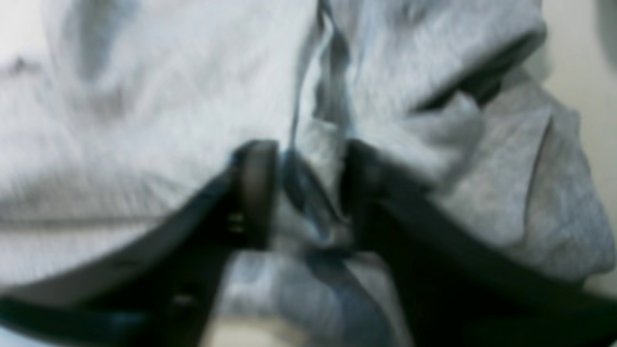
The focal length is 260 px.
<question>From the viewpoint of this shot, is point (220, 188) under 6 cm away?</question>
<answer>Nope</answer>
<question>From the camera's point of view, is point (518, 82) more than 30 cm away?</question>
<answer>Nope</answer>
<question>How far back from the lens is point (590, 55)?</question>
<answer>The depth is 15.3 cm.</answer>
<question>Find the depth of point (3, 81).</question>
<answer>It's about 14.1 cm away.</answer>
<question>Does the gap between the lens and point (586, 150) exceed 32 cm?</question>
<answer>Nope</answer>
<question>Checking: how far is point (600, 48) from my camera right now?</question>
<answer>I'd estimate 15.4 cm.</answer>
